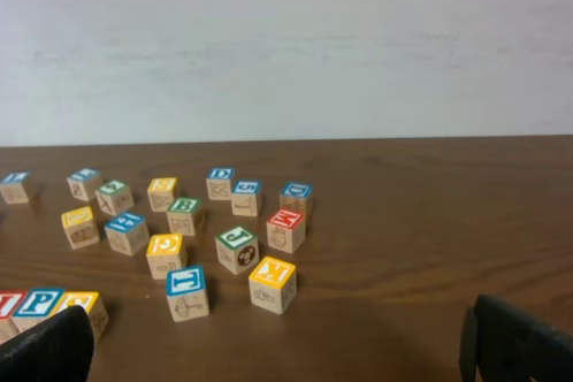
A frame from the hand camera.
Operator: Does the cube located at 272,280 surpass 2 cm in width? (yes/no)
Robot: yes
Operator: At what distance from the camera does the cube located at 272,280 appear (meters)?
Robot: around 0.301 m
